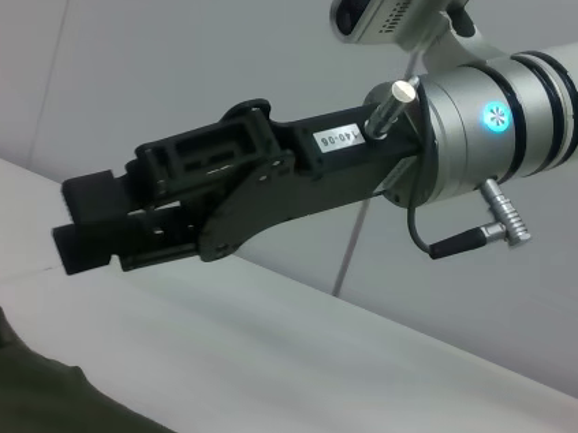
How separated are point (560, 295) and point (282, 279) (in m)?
0.25

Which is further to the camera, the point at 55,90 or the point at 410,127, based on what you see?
the point at 55,90

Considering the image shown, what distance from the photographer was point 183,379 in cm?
54.5

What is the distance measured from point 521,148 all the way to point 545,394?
394 millimetres

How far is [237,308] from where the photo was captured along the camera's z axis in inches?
27.66

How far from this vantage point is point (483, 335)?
0.79 meters

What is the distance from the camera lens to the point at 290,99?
32.01 inches

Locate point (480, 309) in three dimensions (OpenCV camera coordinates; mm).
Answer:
(176, 85, 785)

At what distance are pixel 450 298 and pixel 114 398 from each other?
0.39 m

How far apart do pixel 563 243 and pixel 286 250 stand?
258 mm

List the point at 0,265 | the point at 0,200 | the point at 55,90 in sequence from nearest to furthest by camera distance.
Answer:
the point at 0,265 < the point at 0,200 < the point at 55,90

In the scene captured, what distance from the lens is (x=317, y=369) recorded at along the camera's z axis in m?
0.63

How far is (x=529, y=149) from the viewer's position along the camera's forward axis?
15.98 inches

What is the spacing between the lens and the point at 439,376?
0.70m

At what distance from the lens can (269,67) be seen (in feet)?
2.68

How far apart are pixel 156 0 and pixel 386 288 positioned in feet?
1.22

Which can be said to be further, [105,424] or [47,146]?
[47,146]

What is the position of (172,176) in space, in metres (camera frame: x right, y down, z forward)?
(-0.049, -0.017, 0.352)

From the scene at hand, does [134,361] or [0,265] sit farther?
[0,265]

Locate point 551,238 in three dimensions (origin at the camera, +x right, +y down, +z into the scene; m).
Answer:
(0.231, 0.019, 0.755)

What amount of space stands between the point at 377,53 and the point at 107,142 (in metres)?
0.31

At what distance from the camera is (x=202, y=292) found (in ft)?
2.33

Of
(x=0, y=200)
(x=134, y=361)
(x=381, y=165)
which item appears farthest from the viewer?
(x=0, y=200)
